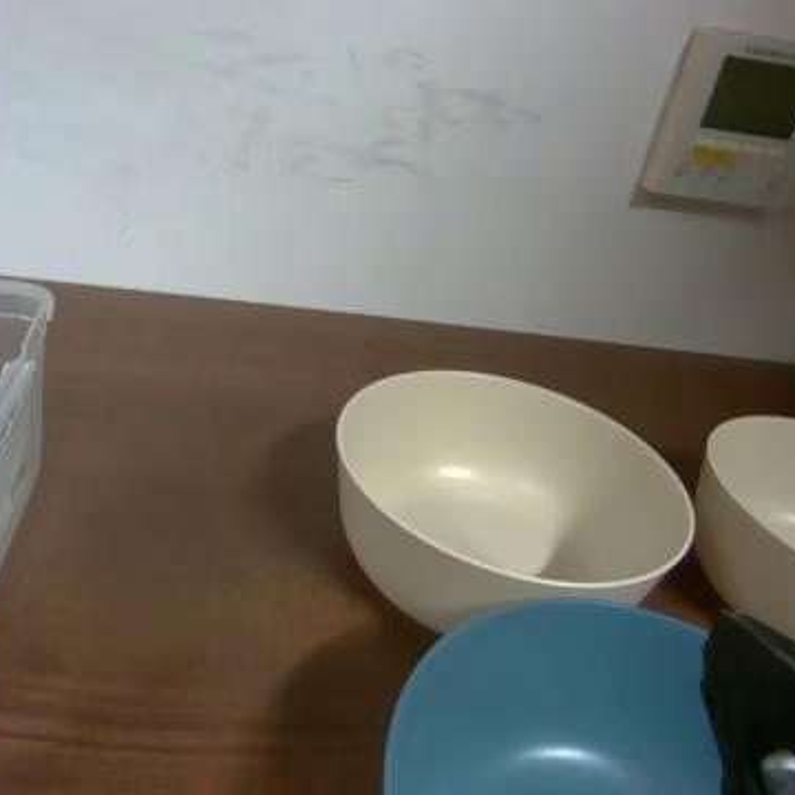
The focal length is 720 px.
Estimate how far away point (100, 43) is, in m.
0.521
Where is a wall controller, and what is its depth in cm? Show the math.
Pixel: (767, 142)
Opposite edges: (765, 206), (789, 42)
Apparent size = √((789 − 765)² + (206 − 42)²) = 166 px
Real size ≈ 12.8 cm
Depth = focal length × real size / apparent size = 720 × 12.8 / 166 = 55.5 cm
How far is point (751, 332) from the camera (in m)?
0.683
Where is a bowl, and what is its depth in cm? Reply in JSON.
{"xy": [513, 504], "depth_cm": 41.8}
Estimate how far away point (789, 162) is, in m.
0.592
